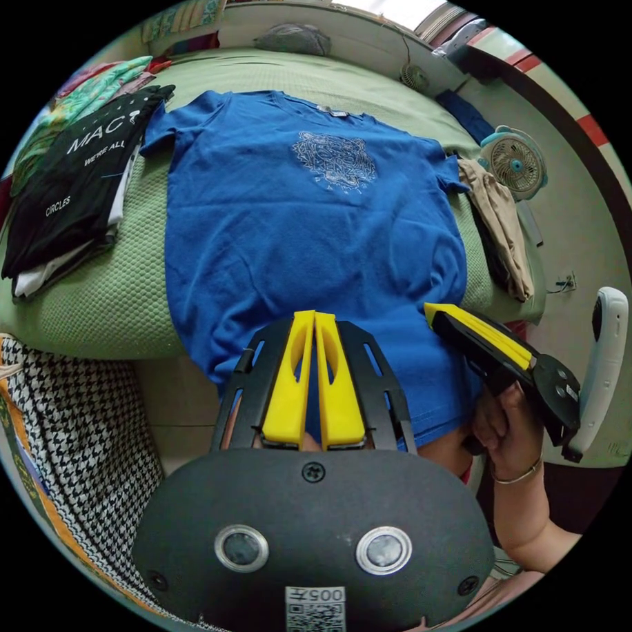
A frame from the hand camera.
depth reading for the spot at (185, 392) - 23.7 in
the spot at (292, 395) z distance from camera - 2.9 in
distance from camera to the spot at (224, 274) - 8.1 in
farther object (the spot at (250, 300) | the spot at (191, 371)) - the spot at (191, 371)
depth of the spot at (353, 248) - 9.4 in
3D dist the spot at (250, 300) to the spot at (292, 395) - 6.3 in
